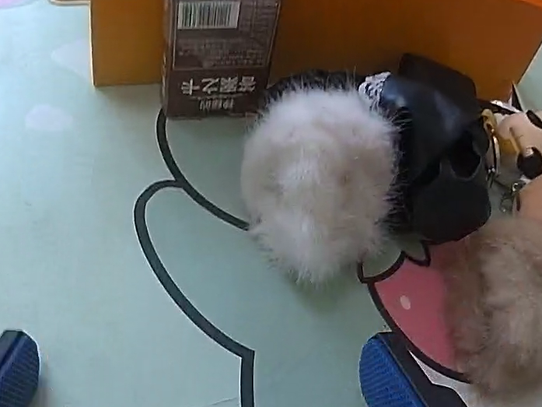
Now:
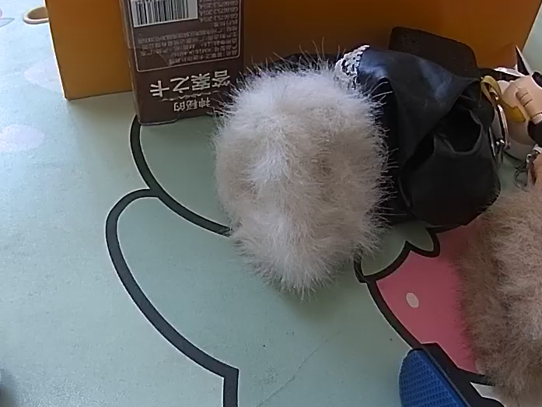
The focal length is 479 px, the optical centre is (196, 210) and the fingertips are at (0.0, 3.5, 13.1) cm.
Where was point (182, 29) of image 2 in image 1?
[221, 35]
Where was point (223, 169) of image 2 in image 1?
[250, 170]
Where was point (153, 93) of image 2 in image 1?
[183, 90]
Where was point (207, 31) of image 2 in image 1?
[242, 39]
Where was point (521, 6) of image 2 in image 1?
[523, 46]
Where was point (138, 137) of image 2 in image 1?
[164, 129]
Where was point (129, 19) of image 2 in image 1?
[174, 20]
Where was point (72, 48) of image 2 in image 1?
[108, 39]
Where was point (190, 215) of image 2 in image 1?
[212, 208]
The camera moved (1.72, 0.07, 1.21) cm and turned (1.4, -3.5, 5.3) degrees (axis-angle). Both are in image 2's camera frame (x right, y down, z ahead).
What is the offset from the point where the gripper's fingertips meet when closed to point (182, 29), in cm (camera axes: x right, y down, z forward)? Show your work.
In image 1: (221, 35)
Lens distortion: small
With the camera's turn undone = (221, 35) rotated by (-1.4, 3.5, -5.3) degrees = (234, 45)
Shift in x = 234 - 182 = 52 px
Pixels from centre = 234 - 196 = 38 px
Depth = (focal length × move right - pixels from centre × move ahead) / shift = (479 × 1.72 - 38 × 1.21) / 52 = (823.88 - 45.98) / 52 = 777.9 / 52 = 15.0 cm
Right of the camera ≈ -0.5 cm
Down from the camera ≈ -6.0 cm
From the fingertips = (right, down, depth) - fingertips = (-0.5, -6.0, 15.0) - (0.0, 3.5, 13.1) = (-0.5, -9.5, 1.9) cm
Would closing now pinch that exact spot? no
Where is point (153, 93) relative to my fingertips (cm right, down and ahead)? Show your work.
In image 1: (183, 90)
Lens distortion: small
With the camera's turn undone = (183, 90) rotated by (-1.4, 3.5, -5.3) degrees = (202, 103)
Shift in x = 202 - 153 = 49 px
Pixels from centre = 202 - 196 = 6 px
Depth = (focal length × move right - pixels from centre × move ahead) / shift = (479 × 1.72 - 6 × 1.21) / 49 = (823.88 - 7.26) / 49 = 816.62 / 49 = 16.7 cm
Right of the camera = (x - centre x) × depth / focal length = (153 - 196) × 16.7 / 479 = -1.5 cm
Down from the camera = (y - centre y) × depth / focal length = (93 - 210) × 16.7 / 479 = -4.1 cm
From the fingertips = (right, down, depth) - fingertips = (-1.5, -4.1, 16.7) - (0.0, 3.5, 13.1) = (-1.5, -7.6, 3.6) cm
Would closing now pinch that exact spot? no
